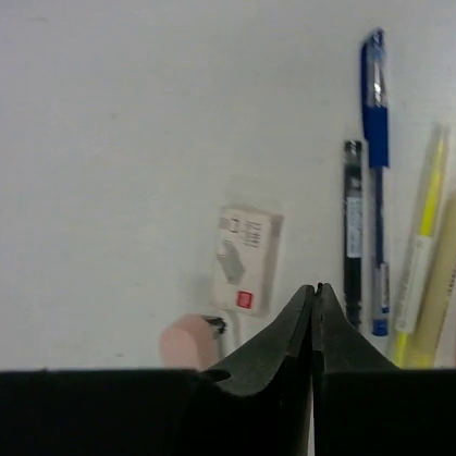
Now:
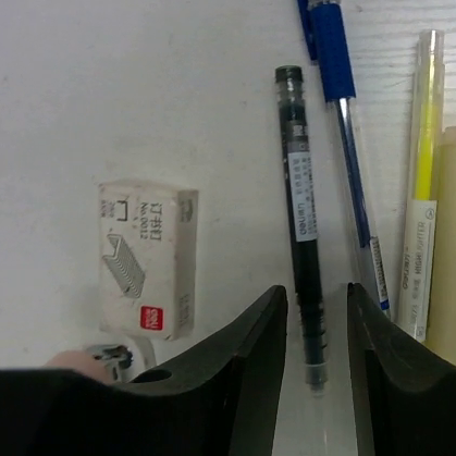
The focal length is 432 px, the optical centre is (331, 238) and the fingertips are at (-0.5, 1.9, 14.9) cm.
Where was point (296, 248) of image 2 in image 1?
[347, 261]
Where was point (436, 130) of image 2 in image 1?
[439, 190]
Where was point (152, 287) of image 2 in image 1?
[247, 279]
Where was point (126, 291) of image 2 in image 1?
[230, 279]
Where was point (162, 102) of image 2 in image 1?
[267, 156]
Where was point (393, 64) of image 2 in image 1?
[424, 143]
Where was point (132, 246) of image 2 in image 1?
[237, 250]
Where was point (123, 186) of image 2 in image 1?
[236, 209]
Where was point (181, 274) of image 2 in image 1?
[267, 271]
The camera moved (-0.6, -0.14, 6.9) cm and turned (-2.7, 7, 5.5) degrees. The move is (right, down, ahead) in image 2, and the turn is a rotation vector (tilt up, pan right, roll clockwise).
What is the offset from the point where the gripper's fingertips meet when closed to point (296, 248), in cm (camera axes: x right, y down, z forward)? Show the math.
Same point in image 1: (347, 261)
Lens distortion: small
With the camera's turn undone = (347, 261) rotated by (2.7, -7, -5.5) degrees = (295, 242)
Shift in y = 242 - 248 = -6 px, too small to triangulate
Depth ≈ 14.7 cm
Right of the camera = (x - centre x) × depth / focal length = (296 - 331) × 14.7 / 432 = -1.2 cm
Down from the camera = (y - centre y) × depth / focal length = (248 - 238) × 14.7 / 432 = 0.3 cm
From the fingertips = (right, down, depth) - fingertips = (-1.2, 0.3, 14.7) - (-0.5, 1.9, 14.9) = (-0.7, -1.6, -0.2) cm
Is that point where the fingertips would close? maybe
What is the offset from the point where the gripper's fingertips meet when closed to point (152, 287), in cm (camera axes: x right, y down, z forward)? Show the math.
Same point in image 1: (247, 279)
Lens distortion: small
With the camera's turn undone = (247, 279) rotated by (2.7, -7, -5.5) degrees = (195, 270)
Shift in x = 195 - 152 = 43 px
Pixels from centre = 195 - 331 = -136 px
Depth = (focal length × move right - pixels from centre × move ahead) / shift = (432 × (-0.6) - (-136) × 6.9) / 43 = (-259.2 - (-938.4)) / 43 = 679.2 / 43 = 15.8 cm
Right of the camera = (x - centre x) × depth / focal length = (152 - 331) × 15.8 / 432 = -6.5 cm
Down from the camera = (y - centre y) × depth / focal length = (287 - 238) × 15.8 / 432 = 1.8 cm
From the fingertips = (right, down, depth) - fingertips = (-6.5, 1.8, 15.8) - (-0.5, 1.9, 14.9) = (-6.0, -0.1, 0.9) cm
Is that point where the fingertips would close? no
